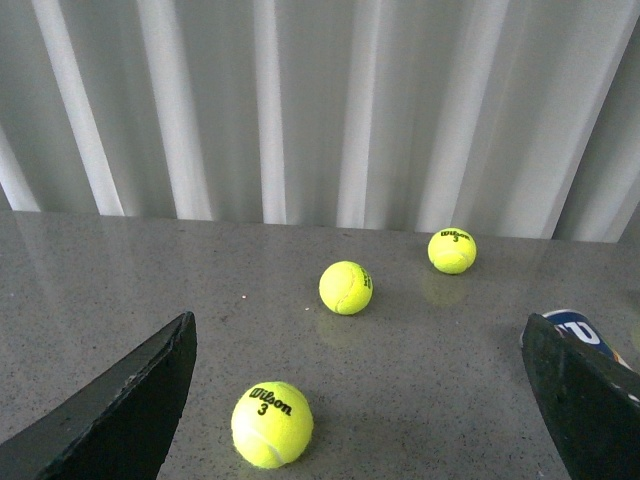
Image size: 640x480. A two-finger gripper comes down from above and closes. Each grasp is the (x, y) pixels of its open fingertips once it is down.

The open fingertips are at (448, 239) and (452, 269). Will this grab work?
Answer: Yes

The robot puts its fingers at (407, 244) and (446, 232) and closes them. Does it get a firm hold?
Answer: No

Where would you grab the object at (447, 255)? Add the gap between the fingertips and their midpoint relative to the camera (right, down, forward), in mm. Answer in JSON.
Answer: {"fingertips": [[423, 245], [479, 262]], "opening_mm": 83, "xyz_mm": [193, 12, 588]}

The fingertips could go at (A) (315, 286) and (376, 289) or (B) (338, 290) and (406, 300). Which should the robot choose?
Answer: A

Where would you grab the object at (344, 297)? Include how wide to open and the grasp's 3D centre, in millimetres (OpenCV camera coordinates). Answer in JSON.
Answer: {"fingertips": [[312, 286], [380, 295]], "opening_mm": 85, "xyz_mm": [32, 56, 497]}

